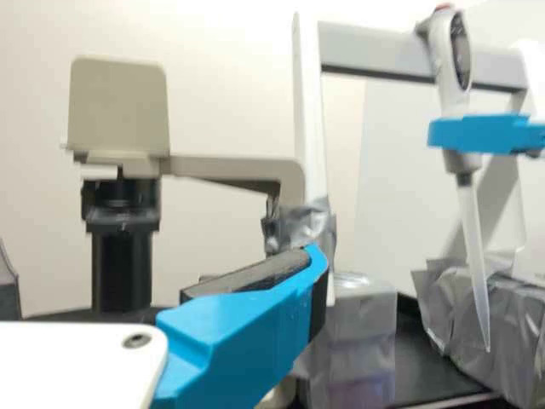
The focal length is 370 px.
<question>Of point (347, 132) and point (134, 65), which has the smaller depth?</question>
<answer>Point (134, 65)</answer>
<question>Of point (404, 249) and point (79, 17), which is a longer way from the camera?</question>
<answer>Point (79, 17)</answer>
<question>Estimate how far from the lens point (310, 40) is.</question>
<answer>36.4cm</answer>
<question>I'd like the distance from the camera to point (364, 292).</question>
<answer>34.2cm</answer>
